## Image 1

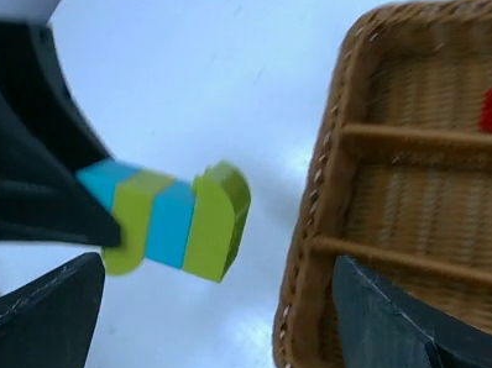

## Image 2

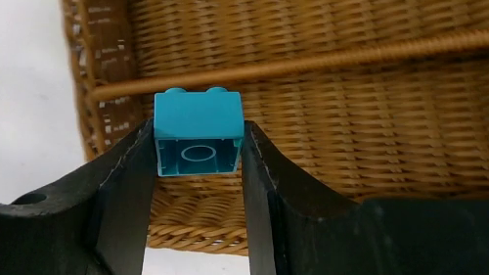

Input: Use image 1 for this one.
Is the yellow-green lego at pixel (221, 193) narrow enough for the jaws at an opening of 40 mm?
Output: Yes.
